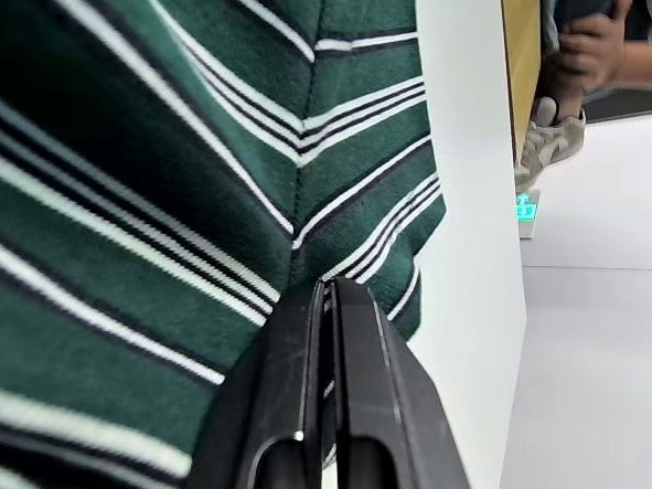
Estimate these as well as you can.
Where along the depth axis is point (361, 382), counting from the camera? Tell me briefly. Maybe 59mm.
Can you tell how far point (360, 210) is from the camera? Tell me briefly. Somewhere near 116mm.
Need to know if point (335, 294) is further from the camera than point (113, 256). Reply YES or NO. YES
